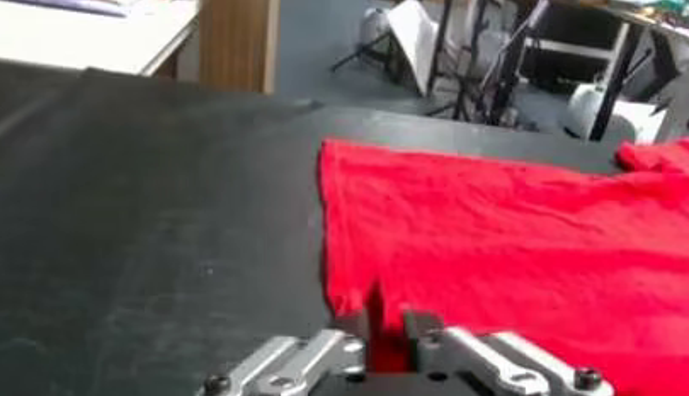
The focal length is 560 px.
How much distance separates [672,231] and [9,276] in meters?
0.47

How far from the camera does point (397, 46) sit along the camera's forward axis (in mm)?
3393

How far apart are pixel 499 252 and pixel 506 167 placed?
155 mm

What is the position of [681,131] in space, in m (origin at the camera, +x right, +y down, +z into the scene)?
(1.057, -0.208, 1.706)

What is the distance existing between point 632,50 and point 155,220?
2.37m

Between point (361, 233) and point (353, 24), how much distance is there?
436.7cm

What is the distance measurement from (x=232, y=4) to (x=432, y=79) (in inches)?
93.85

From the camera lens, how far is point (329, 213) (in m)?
0.40

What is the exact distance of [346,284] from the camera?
0.33 metres

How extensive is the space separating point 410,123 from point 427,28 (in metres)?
2.99

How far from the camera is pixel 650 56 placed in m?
2.87

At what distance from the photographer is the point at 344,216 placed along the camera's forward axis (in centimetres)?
39.5

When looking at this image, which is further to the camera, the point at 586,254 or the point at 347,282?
the point at 586,254

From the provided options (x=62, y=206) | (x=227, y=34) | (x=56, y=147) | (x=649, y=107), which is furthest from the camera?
(x=649, y=107)

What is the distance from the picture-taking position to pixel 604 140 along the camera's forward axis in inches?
111.87

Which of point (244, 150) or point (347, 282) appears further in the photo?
point (244, 150)

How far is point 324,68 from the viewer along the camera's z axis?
3405 millimetres

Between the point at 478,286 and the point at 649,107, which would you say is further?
the point at 649,107

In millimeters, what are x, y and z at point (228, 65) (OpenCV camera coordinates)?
(-224, -258, 1094)

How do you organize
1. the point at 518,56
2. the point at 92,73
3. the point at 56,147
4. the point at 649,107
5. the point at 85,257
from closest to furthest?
1. the point at 85,257
2. the point at 56,147
3. the point at 92,73
4. the point at 518,56
5. the point at 649,107

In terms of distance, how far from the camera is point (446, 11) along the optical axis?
3151 millimetres

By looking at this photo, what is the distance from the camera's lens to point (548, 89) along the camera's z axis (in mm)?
3810

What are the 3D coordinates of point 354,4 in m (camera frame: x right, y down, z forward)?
(0.100, -1.832, 5.261)
